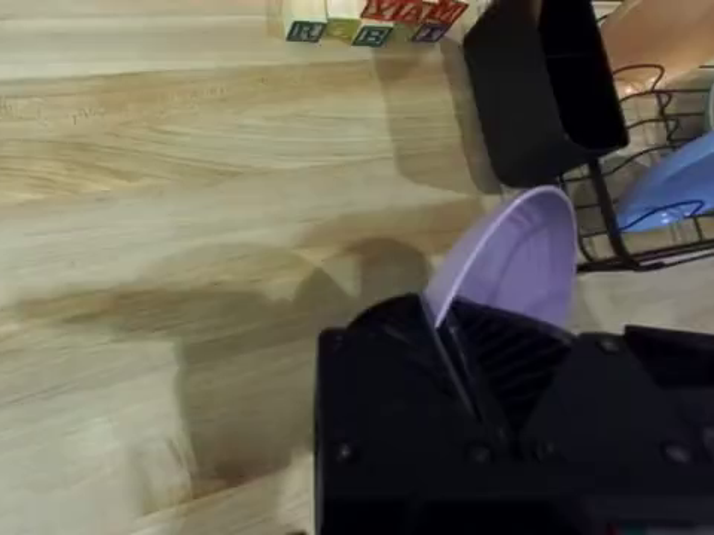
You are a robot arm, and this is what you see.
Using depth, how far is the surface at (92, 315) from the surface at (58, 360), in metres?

0.037 m

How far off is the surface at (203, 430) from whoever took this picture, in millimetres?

378 mm

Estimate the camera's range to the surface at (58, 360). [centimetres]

35.0 cm

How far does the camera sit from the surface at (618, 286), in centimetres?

55.1 cm

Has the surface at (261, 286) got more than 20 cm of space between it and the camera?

yes

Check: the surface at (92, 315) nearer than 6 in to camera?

no

